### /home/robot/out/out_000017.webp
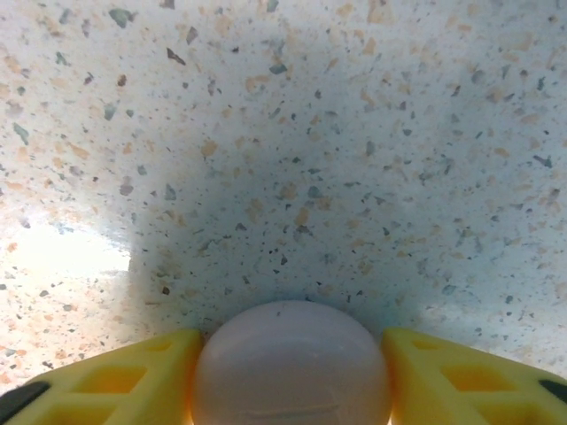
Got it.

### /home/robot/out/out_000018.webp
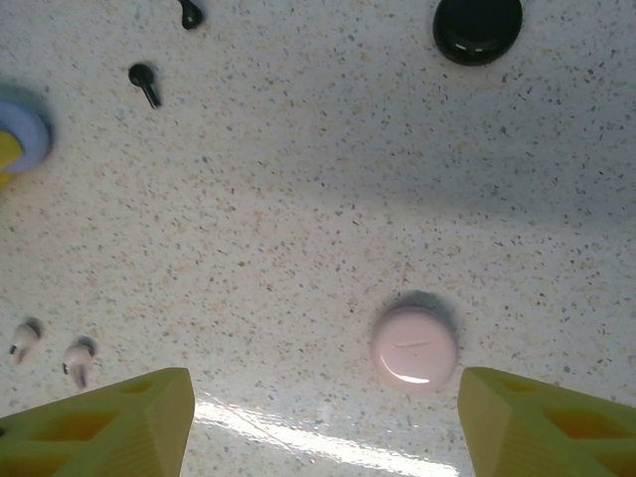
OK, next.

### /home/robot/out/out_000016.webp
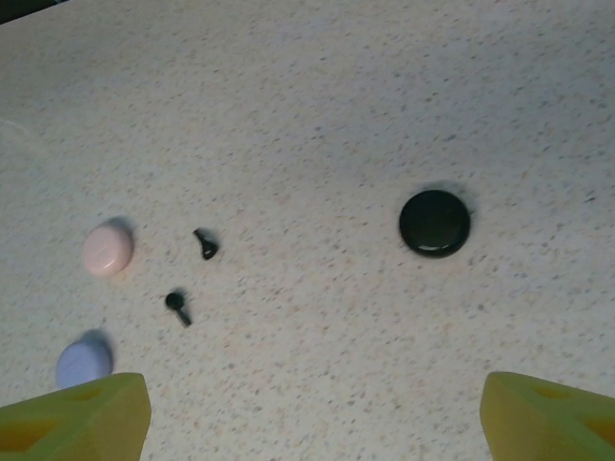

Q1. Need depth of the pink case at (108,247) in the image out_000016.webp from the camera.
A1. Around 374 millimeters

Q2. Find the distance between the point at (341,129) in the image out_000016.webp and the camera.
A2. Around 353 millimeters

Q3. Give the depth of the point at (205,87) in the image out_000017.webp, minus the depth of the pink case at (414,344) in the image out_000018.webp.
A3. -143 millimeters

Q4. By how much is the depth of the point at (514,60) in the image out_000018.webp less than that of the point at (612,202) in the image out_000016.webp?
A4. 40 millimeters

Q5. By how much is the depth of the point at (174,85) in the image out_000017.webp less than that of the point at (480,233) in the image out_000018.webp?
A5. 160 millimeters

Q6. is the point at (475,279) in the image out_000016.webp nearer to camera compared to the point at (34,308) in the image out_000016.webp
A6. Yes

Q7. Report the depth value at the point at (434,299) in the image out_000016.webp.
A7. Around 291 millimeters

